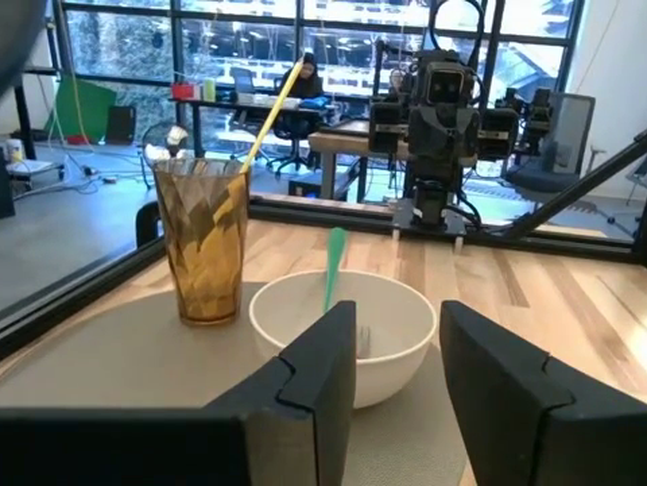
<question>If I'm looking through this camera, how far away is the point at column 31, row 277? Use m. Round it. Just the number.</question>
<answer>2.4</answer>
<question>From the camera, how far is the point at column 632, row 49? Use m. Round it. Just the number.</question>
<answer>3.6</answer>
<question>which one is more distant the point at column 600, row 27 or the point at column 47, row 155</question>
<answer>point at column 47, row 155</answer>
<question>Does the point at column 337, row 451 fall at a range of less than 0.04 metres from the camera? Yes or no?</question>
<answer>No</answer>
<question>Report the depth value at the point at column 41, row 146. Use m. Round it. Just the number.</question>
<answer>4.8</answer>
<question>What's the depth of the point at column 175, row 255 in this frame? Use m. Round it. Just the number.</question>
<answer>0.4</answer>
